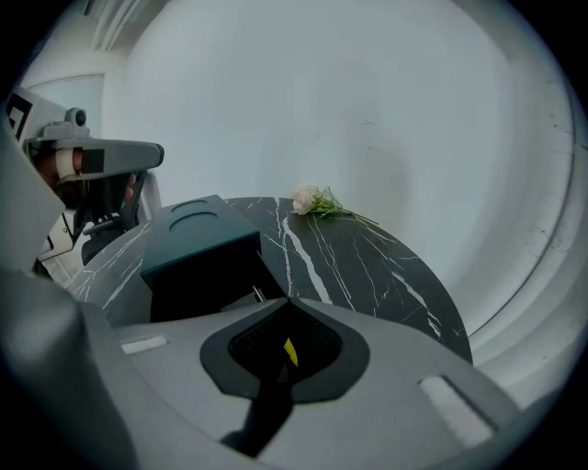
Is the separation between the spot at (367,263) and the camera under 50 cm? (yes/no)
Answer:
Yes
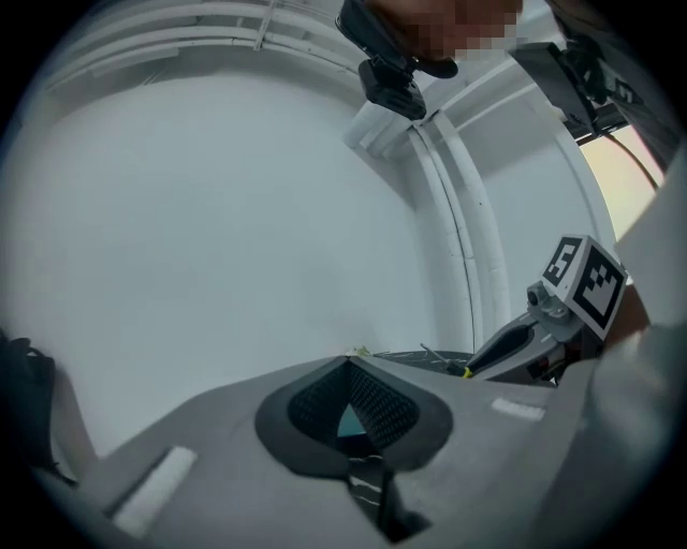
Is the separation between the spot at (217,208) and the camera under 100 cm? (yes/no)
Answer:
Yes
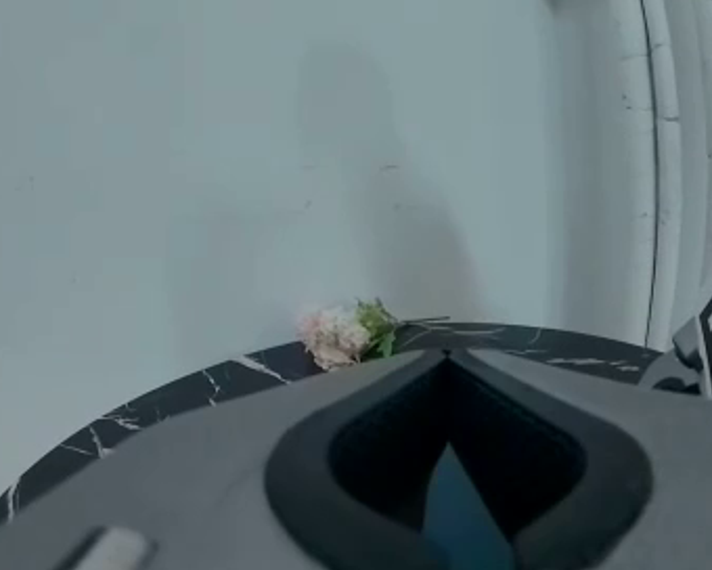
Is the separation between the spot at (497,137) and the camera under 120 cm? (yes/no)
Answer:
Yes
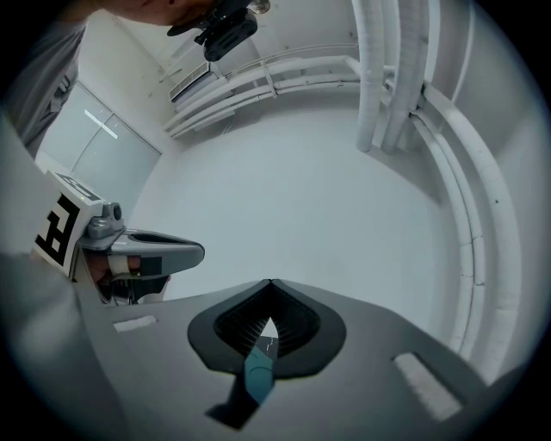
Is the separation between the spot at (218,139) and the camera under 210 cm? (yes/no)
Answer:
Yes
